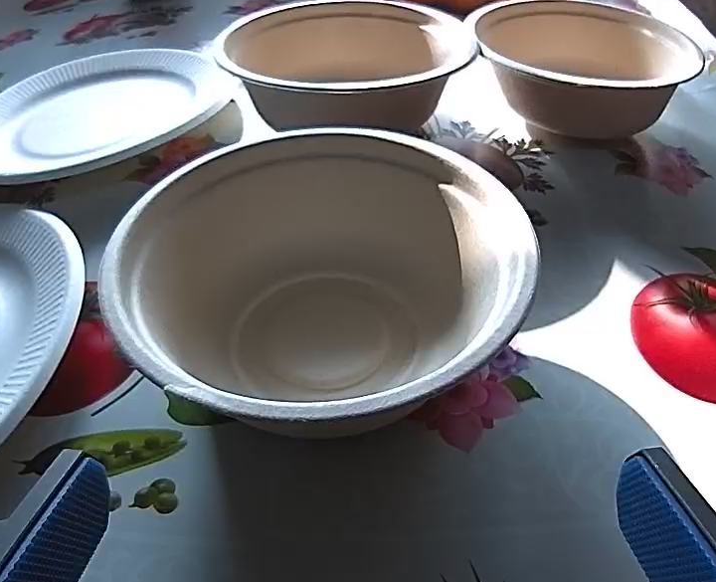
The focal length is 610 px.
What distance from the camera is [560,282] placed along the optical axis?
23.1 cm

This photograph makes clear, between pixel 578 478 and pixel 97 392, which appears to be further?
pixel 97 392

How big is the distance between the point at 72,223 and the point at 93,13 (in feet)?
1.21

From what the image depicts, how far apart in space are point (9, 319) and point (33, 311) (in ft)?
0.05

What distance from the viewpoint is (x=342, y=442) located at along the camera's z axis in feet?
0.60

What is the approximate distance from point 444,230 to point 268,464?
0.10 metres

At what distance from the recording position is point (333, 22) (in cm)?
33.1

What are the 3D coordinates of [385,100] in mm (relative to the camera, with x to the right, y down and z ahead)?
(12, -82, 255)

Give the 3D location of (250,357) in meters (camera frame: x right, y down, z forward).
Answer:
(-0.037, 0.023, 0.208)

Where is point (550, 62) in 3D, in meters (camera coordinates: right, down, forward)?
(0.117, -0.139, 0.341)

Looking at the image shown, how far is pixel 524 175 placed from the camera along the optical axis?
0.28 metres

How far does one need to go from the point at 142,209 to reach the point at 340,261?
77 millimetres

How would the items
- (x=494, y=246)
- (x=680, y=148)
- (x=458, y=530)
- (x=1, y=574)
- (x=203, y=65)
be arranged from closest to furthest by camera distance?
(x=1, y=574) → (x=458, y=530) → (x=494, y=246) → (x=680, y=148) → (x=203, y=65)

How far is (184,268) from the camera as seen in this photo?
0.679ft

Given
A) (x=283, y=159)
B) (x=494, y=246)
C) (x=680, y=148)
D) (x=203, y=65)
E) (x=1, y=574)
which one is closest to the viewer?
(x=1, y=574)

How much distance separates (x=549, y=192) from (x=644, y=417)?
0.13m

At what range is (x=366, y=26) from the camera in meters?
0.33

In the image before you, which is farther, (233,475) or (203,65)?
(203,65)

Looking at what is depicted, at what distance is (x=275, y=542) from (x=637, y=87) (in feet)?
0.78

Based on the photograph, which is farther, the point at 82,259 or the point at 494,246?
the point at 82,259

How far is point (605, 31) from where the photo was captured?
330 mm

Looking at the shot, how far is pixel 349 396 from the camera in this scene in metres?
0.20

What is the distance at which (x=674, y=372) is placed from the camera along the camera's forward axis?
0.20 metres
